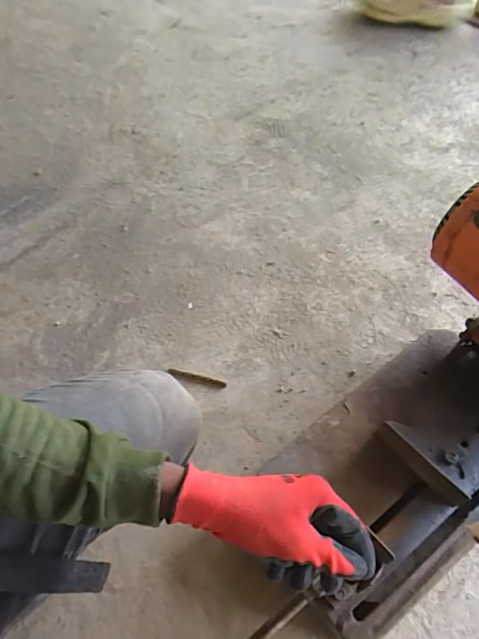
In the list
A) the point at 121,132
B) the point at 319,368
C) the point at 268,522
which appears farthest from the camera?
the point at 121,132

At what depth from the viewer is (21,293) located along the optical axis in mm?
904

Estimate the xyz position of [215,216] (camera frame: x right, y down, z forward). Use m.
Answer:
(-0.051, -0.206, 0.993)

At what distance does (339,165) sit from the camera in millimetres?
1057

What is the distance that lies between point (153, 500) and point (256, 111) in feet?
3.40

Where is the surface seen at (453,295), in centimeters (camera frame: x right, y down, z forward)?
(40.9, -3.7, 86.8)

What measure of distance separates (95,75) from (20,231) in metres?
0.52

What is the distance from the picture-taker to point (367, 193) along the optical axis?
1006 millimetres

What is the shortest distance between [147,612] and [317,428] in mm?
357

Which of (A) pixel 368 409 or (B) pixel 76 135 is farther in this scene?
(B) pixel 76 135

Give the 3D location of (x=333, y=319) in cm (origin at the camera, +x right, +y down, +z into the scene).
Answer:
(17.4, 0.8, 84.1)

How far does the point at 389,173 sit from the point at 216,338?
0.56m

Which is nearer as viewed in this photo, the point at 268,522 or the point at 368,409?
the point at 268,522

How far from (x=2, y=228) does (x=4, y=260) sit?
0.09 metres

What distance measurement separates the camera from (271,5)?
4.524 ft

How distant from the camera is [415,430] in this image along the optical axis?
64.1 cm

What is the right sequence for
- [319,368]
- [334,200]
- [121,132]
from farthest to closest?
[121,132], [334,200], [319,368]

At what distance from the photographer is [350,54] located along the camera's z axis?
1246mm

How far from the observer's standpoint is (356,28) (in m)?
1.30

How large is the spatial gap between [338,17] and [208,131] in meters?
0.54

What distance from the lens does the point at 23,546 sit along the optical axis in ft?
1.24

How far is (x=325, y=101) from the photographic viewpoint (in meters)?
1.17

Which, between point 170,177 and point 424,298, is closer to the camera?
point 424,298
